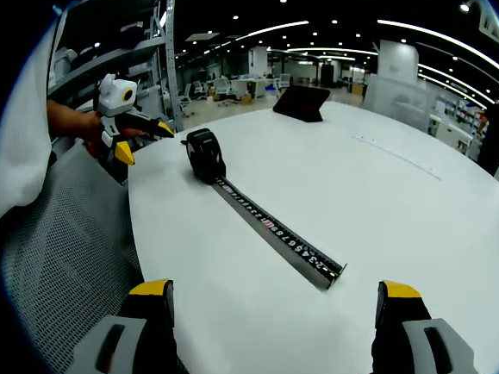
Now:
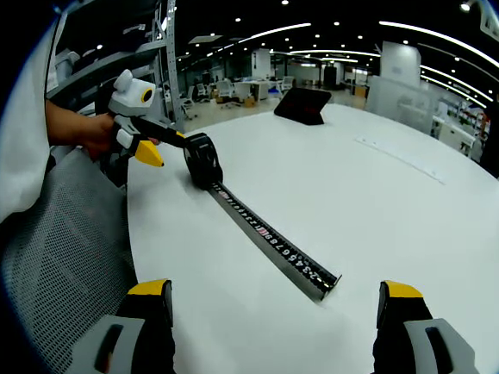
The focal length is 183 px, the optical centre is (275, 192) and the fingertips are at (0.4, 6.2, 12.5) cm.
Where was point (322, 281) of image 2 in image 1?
[328, 270]
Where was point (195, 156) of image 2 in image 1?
[198, 151]
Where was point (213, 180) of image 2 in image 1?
[216, 175]
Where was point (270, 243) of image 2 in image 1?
[276, 234]
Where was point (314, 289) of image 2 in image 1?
[321, 278]
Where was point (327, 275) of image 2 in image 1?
[332, 264]
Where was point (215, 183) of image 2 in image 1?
[219, 178]
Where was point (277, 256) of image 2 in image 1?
[283, 247]
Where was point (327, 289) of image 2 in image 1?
[334, 278]
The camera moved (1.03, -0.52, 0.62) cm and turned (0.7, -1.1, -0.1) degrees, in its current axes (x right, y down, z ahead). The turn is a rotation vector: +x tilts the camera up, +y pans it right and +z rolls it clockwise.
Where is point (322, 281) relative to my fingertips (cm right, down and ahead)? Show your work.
Match in image 1: (328, 270)
Lens distortion: significant, but it mostly cancels in the depth
Corrected for the turn = (328, 270) rotated by (-0.7, 1.1, 0.1) degrees = (332, 273)
Shift in x = 332 - 322 = 10 px
Pixels from centre = 332 - 275 = 57 px
Depth = (focal length * move right - pixels from centre * move ahead) / shift = (183 * 1.03 - 57 * 0.62) / 10 = (188.49 - 35.34) / 10 = 153.15 / 10 = 15.3 cm
Right of the camera ≈ 4.4 cm
Down from the camera ≈ 8.4 cm
Offset = (right, down, depth) - fingertips = (4.4, 8.4, 15.3) - (0.4, 6.2, 12.5) = (4.0, 2.2, 2.8) cm
Is that point where the fingertips would close? no
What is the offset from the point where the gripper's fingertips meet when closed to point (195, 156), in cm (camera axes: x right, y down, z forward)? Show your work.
Match in image 1: (198, 151)
Lens distortion: small
Corrected for the turn = (198, 151) rotated by (-0.7, 1.1, 0.1) degrees = (202, 154)
Shift in x = 202 - 195 = 7 px, too small to triangulate
Depth by eye ≈ 27.7 cm
Right of the camera ≈ -13.3 cm
Down from the camera ≈ -5.9 cm
Offset = (right, down, depth) - fingertips = (-13.3, -5.9, 27.7) - (0.4, 6.2, 12.5) = (-13.7, -12.1, 15.2) cm
Is that point where the fingertips would close? no
